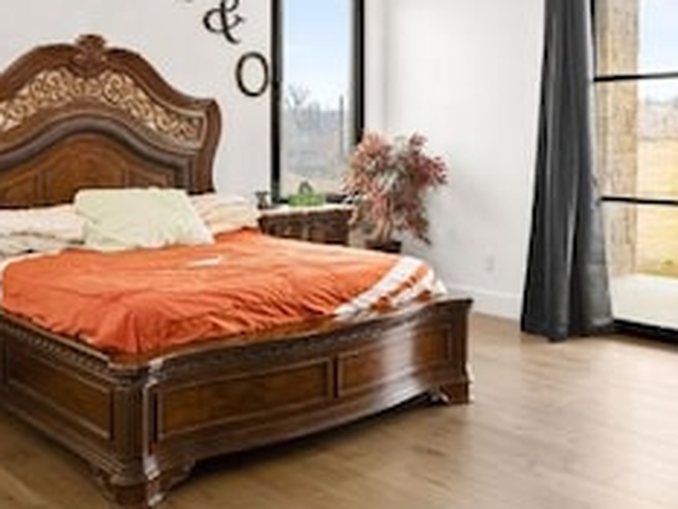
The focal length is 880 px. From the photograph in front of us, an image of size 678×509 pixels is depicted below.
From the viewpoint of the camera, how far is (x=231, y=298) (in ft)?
11.3

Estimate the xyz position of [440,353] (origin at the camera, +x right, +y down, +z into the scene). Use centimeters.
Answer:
(49, 45, 416)

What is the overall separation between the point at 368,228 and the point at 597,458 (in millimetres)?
3172

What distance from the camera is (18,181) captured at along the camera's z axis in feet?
16.4

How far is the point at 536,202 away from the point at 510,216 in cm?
46

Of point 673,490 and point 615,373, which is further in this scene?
point 615,373

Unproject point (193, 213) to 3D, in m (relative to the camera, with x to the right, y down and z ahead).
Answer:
(-0.80, -0.25, 5.07)

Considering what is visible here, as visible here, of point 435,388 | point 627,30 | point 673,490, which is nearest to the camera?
point 673,490

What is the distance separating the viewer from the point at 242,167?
6041 mm

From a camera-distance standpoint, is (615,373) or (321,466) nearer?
(321,466)

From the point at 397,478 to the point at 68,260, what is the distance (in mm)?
1971

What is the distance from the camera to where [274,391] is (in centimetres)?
353

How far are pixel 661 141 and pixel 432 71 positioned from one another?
1904 millimetres

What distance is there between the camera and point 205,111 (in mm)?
5677

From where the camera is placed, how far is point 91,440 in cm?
333

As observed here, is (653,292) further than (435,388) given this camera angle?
Yes

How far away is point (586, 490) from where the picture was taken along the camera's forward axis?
10.4 feet

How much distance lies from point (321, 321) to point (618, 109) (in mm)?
2829

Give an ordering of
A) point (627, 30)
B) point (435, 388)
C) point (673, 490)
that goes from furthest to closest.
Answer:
point (627, 30), point (435, 388), point (673, 490)

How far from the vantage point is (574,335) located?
18.0 feet

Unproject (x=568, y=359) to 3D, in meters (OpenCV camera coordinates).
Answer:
(1.32, 0.58, 4.99)

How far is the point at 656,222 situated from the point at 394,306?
2.22 m

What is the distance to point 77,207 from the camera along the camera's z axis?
4.91 metres
